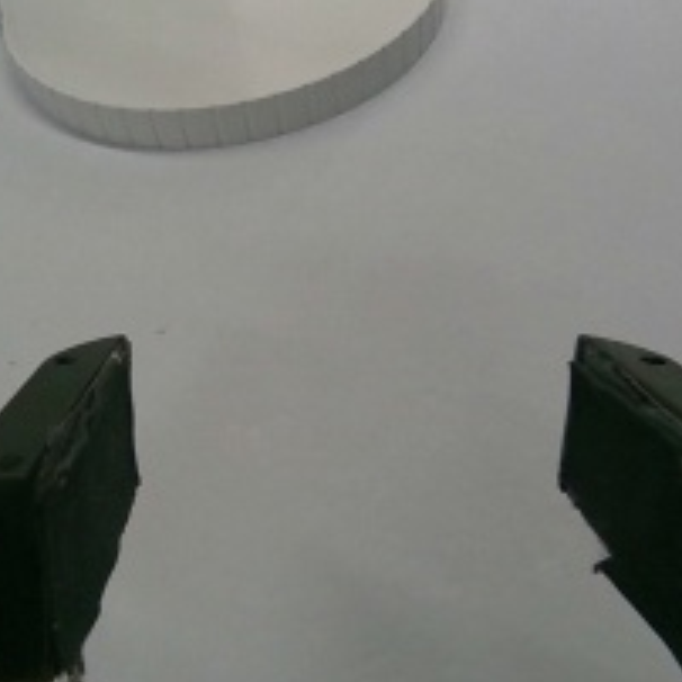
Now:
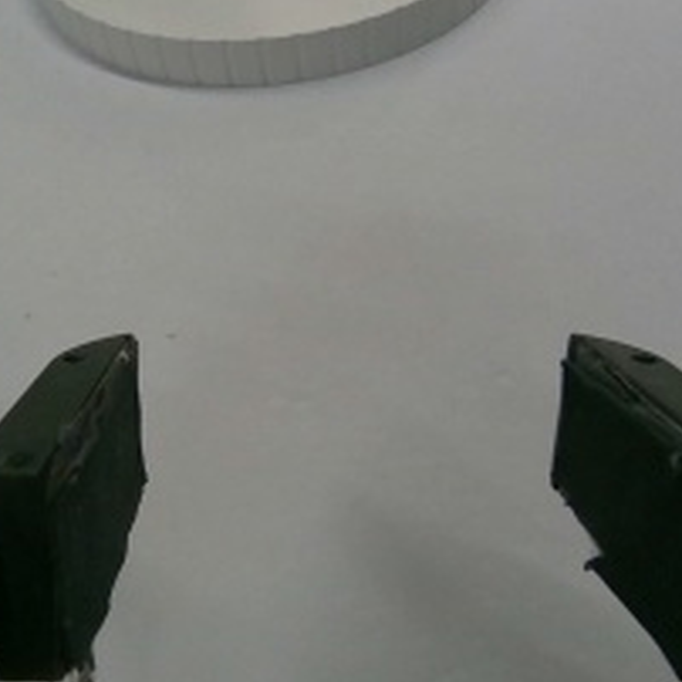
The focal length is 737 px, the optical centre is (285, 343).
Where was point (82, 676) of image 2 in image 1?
[72, 680]
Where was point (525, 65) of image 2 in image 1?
[450, 118]
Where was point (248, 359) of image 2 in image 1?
[206, 392]
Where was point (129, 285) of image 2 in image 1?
[101, 331]
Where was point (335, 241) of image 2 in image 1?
[282, 283]
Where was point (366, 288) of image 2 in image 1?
[309, 324]
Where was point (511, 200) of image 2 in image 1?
[437, 240]
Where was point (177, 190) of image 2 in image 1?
[142, 244]
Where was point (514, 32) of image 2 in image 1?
[441, 87]
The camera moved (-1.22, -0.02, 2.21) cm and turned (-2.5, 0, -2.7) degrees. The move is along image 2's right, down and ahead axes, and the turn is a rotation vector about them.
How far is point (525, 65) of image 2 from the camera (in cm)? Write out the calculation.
In image 1: (450, 118)
Lens distortion: small
With the camera's turn undone = (450, 118) rotated by (2.5, 0, 2.7) degrees = (464, 91)
Shift in x = 464 − 525 = -61 px
Pixels from centre = 464 − 285 = 179 px
Depth = (focal length × move right − pixels from centre × move ahead) ÷ shift = (737 × (-1.22) − 179 × 2.21) ÷ (-61) = (-899.14 − 395.59) ÷ (-61) = -1294.73 ÷ (-61) = 21.2 cm
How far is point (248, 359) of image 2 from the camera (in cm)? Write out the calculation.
In image 1: (206, 392)
Lens distortion: small
With the camera's turn undone = (206, 392) rotated by (2.5, 0, 2.7) degrees = (205, 356)
Shift in x = 205 − 248 = -43 px
Pixels from centre = 205 − 285 = -80 px
Depth = (focal length × move right − pixels from centre × move ahead) ÷ shift = (737 × (-1.22) − (-80) × 2.21) ÷ (-43) = (-899.14 − (-176.8)) ÷ (-43) = -722.34 ÷ (-43) = 16.8 cm
